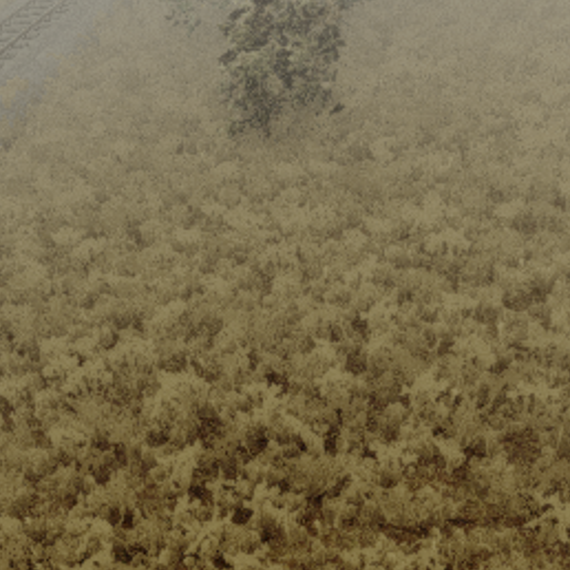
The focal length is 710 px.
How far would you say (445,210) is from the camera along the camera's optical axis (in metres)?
12.5

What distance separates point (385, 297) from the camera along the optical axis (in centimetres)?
1070

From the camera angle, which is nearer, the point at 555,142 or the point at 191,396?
the point at 191,396

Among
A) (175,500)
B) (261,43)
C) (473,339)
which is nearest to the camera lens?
(175,500)

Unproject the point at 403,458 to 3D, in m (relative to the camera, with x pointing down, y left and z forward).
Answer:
(1.94, -1.26, 7.80)

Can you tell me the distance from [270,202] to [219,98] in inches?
193

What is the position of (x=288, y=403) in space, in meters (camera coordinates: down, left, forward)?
(1.49, 0.00, 8.68)

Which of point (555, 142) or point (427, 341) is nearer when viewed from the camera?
point (427, 341)

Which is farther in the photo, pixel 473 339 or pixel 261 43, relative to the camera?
pixel 261 43

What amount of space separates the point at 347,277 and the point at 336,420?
3.11m

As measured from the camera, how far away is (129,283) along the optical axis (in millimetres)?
11471

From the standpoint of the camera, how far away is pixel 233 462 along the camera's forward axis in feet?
27.1

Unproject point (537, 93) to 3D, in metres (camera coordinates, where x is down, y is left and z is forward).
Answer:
(-3.95, -5.25, 16.22)

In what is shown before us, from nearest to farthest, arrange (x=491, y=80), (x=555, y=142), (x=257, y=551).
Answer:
(x=257, y=551) < (x=555, y=142) < (x=491, y=80)

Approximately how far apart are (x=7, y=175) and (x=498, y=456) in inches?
479

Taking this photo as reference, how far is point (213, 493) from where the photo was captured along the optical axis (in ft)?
26.4

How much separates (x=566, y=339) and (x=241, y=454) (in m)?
4.20

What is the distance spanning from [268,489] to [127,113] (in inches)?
475

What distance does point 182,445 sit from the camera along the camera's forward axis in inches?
338

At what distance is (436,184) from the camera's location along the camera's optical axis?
43.9ft

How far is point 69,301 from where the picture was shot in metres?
11.6

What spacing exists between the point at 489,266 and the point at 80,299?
6.36 m

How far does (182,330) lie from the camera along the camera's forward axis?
34.0ft
